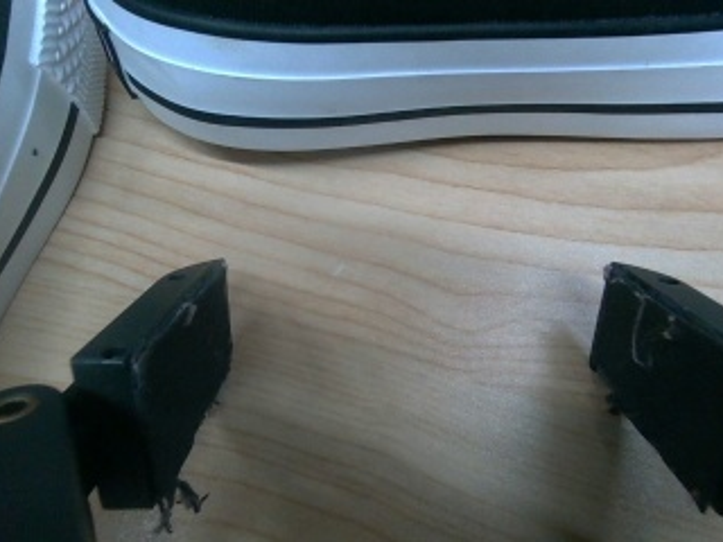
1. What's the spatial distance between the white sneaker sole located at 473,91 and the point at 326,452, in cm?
8.1
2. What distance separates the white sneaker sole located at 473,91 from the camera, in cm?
10.6
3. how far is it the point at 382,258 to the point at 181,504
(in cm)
6.5
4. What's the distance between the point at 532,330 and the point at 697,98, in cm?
6.8
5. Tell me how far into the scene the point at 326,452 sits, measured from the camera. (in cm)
9.5
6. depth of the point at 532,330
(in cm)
10.6
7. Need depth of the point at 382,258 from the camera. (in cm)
11.5
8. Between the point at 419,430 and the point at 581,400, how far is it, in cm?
3.4
